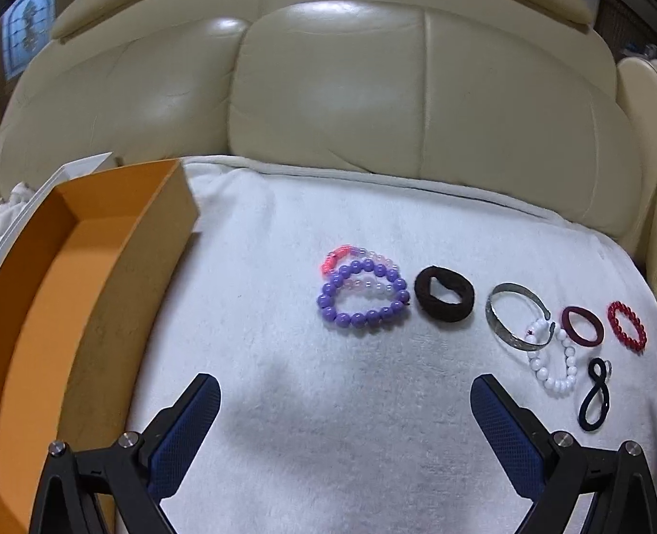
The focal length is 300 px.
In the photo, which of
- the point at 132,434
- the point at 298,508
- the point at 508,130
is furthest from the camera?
the point at 508,130

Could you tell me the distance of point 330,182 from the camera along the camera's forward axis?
31.3cm

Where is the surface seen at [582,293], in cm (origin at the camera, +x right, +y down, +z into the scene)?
(25.7, 2.0, 21.6)

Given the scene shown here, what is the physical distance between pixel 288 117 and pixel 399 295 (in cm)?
25.1

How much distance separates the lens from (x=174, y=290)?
0.205 m

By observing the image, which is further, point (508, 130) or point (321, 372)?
point (508, 130)

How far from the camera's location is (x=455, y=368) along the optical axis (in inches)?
6.53

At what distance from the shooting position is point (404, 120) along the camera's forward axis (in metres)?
0.288

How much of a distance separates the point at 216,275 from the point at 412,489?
19.6 cm

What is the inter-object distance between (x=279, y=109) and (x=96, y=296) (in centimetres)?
28.7

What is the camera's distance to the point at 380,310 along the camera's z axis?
187mm

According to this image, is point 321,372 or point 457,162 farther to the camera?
point 457,162

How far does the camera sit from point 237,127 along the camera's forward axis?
34.4 cm

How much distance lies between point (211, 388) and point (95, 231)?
26.7 centimetres

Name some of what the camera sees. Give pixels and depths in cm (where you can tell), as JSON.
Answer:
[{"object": "empty orange box", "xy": [55, 308]}, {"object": "maroon hair tie", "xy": [583, 326]}, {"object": "white towel", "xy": [344, 443], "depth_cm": 13.7}, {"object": "red bead bracelet", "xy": [627, 326]}, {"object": "silver bangle", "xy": [519, 316]}, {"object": "black scrunchie", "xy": [443, 300], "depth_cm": 20.3}]

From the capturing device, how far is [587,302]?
209 mm

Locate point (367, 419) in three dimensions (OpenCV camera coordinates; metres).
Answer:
(0.021, 0.084, 0.146)

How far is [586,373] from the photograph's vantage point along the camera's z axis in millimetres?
159
